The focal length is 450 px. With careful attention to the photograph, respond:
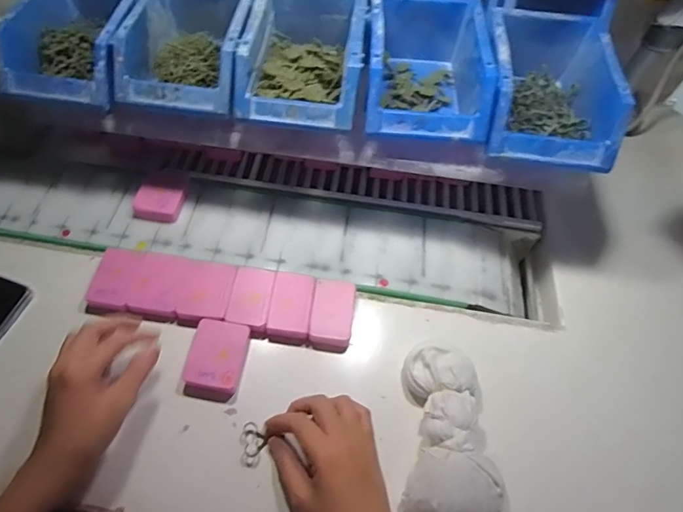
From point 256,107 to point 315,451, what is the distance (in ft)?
1.081

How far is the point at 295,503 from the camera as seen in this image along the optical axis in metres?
0.381

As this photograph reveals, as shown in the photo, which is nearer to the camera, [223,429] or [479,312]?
[223,429]

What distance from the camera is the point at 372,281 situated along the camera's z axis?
518 millimetres

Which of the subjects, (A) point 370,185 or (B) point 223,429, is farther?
(A) point 370,185

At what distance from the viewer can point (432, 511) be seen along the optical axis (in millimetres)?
378

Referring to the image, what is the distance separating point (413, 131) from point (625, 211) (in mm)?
344

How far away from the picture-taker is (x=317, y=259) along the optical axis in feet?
1.757

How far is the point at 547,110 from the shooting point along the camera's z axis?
52.4 centimetres

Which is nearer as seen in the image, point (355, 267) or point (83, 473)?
point (83, 473)

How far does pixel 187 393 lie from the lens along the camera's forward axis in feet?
1.430

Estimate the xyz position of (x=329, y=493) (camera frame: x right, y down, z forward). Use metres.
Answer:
(-0.010, 0.189, 0.360)

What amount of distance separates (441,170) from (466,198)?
130 millimetres

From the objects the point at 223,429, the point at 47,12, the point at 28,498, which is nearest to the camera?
the point at 28,498

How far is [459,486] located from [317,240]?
0.292 m

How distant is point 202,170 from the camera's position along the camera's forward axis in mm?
595

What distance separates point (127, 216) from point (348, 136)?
283 mm

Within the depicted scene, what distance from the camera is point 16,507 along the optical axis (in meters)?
0.325

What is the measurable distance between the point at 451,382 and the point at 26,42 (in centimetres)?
57.6

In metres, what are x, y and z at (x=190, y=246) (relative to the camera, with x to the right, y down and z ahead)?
(-0.177, -0.011, 0.519)

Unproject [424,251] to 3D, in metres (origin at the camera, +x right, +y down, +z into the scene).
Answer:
(0.097, -0.006, 0.545)

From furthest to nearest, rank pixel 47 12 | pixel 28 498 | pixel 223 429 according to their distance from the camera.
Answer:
pixel 47 12 > pixel 223 429 > pixel 28 498

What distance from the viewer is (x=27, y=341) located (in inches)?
17.77
